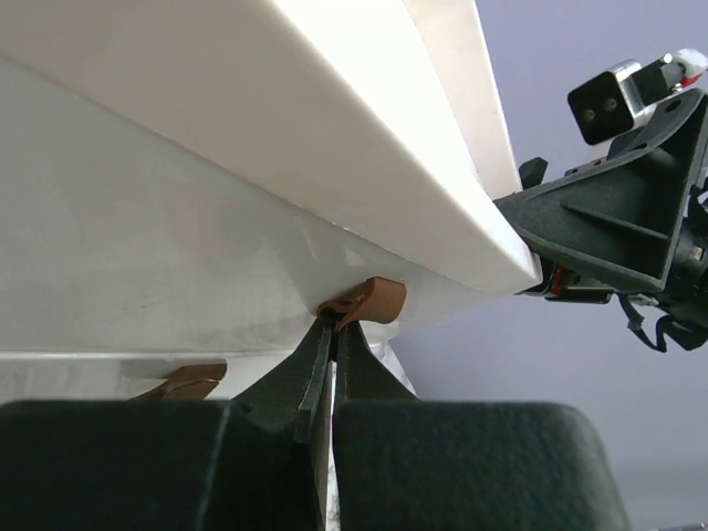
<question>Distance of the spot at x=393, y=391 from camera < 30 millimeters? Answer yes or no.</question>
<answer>no</answer>
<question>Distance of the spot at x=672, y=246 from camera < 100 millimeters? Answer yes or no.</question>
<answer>no</answer>
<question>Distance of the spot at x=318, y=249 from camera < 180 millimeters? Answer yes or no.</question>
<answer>yes</answer>
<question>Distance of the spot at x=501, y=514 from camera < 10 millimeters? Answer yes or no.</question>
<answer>no</answer>
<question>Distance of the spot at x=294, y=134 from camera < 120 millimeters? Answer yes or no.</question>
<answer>yes</answer>
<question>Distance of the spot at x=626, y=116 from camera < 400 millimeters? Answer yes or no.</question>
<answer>yes</answer>
